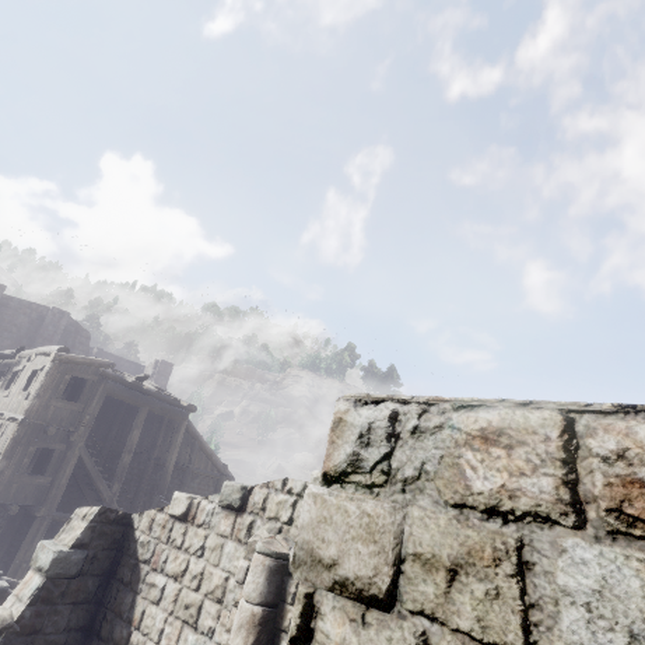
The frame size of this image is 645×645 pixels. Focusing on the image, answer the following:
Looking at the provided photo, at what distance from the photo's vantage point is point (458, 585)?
142 centimetres

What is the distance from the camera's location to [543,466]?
4.62 feet

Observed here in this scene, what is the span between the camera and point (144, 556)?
9812mm

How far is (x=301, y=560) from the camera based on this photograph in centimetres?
174

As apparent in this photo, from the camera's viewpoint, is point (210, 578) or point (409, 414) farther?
point (210, 578)

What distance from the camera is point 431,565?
1.49m

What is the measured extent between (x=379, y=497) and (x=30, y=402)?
19.9 m

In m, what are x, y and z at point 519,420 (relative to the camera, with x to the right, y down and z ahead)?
(0.65, 0.31, 1.50)

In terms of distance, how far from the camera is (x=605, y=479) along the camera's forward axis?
1303 millimetres

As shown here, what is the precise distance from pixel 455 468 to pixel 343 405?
1.80 ft

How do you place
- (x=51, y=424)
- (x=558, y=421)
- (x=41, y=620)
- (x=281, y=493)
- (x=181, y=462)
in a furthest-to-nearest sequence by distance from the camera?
(x=181, y=462) > (x=51, y=424) > (x=41, y=620) > (x=281, y=493) > (x=558, y=421)

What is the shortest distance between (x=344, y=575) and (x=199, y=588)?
8.30 metres

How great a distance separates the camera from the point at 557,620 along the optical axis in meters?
1.25

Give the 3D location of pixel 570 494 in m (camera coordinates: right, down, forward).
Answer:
(0.71, 0.48, 1.34)

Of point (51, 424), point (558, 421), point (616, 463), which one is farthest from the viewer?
point (51, 424)

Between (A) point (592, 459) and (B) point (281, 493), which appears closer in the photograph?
(A) point (592, 459)

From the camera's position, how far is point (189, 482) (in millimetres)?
25115

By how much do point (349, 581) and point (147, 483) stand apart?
24.4 metres

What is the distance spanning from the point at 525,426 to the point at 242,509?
817 cm

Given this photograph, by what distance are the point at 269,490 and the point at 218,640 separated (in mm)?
2312

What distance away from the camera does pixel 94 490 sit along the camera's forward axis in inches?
814

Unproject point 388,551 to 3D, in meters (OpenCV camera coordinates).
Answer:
(0.22, 0.74, 1.56)

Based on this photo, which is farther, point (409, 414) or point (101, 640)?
point (101, 640)
